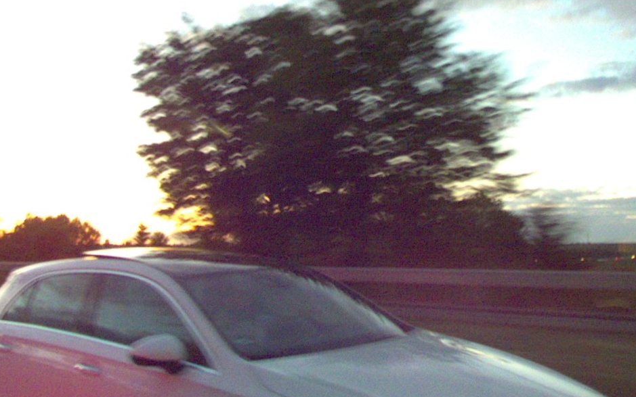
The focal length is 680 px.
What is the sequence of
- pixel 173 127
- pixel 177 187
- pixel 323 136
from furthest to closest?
pixel 177 187, pixel 173 127, pixel 323 136

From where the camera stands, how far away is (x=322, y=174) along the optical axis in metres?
23.9

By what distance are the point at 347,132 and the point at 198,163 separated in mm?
8434

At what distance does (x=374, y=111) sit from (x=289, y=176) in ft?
13.2

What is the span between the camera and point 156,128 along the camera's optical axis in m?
27.2

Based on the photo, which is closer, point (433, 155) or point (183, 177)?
point (433, 155)

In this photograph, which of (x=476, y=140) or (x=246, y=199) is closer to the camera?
(x=476, y=140)

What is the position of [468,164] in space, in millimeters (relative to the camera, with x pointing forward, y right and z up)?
(20355, 4415, 959)

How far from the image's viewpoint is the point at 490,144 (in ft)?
66.8

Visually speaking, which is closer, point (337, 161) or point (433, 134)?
point (433, 134)

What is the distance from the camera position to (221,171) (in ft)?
82.7

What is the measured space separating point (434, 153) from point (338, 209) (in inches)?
186

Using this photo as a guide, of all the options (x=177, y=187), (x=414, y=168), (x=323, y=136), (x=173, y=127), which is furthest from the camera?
(x=177, y=187)

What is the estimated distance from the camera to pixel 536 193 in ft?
72.2

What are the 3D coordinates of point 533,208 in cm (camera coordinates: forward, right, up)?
(2118, 657, -33)

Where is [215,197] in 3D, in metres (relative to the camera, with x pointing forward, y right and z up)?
(26.47, -4.03, 0.02)

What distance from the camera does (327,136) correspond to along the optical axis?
21.6 m

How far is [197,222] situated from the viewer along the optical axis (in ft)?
98.5

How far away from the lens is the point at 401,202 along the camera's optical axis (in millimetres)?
22497

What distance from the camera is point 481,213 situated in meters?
26.2

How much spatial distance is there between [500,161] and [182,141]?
38.2 feet

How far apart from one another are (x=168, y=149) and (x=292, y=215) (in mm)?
5701

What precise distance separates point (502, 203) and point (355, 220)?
16.4 ft
